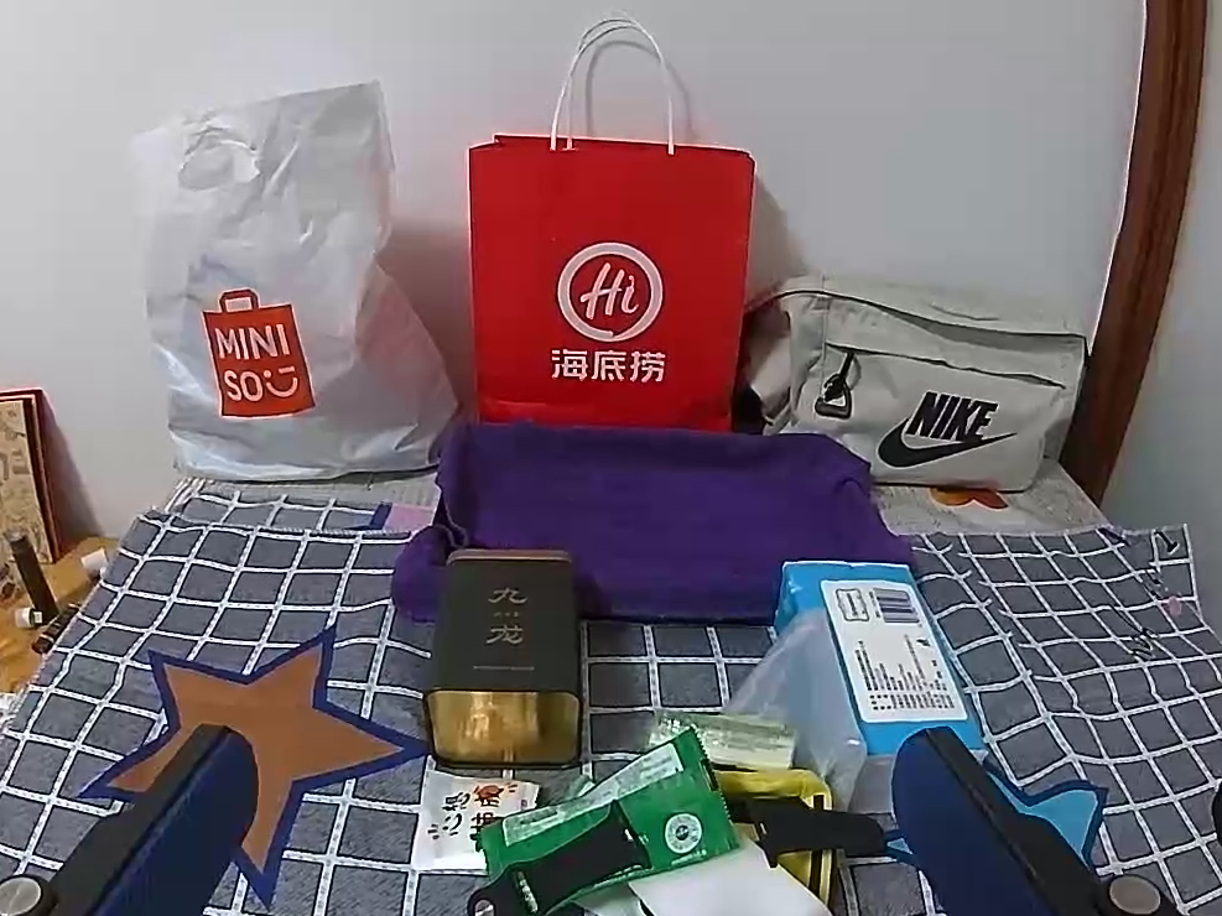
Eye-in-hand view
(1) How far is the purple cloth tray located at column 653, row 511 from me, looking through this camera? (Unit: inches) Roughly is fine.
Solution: 24 in
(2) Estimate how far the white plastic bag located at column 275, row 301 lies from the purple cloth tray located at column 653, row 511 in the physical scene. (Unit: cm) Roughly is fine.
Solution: 33 cm
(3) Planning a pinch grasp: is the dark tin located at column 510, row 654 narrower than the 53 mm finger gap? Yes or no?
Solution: No
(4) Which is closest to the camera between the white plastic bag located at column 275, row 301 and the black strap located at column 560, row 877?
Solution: The black strap
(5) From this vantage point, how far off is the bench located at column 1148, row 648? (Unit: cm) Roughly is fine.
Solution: 47 cm
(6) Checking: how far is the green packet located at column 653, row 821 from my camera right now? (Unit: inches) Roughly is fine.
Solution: 12 in
